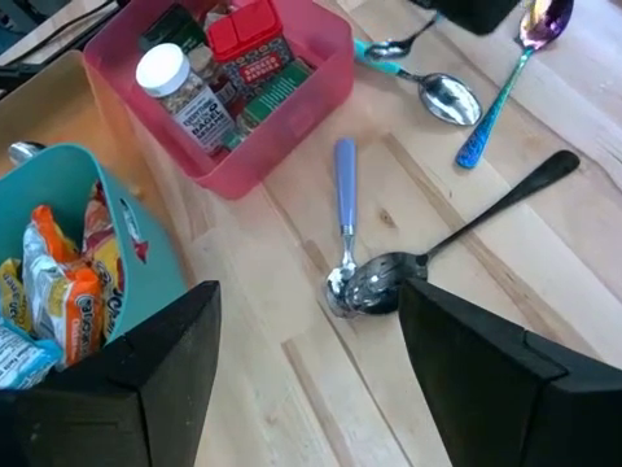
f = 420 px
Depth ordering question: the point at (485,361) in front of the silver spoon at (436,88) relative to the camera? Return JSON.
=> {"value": true}
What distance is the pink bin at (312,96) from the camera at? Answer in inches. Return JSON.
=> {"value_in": 14.4}
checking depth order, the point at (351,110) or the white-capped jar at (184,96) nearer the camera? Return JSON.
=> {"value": "white-capped jar at (184,96)"}
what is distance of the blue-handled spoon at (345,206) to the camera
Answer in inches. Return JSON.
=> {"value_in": 14.3}
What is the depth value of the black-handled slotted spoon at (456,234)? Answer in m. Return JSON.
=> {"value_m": 0.338}
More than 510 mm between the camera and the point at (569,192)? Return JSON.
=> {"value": false}
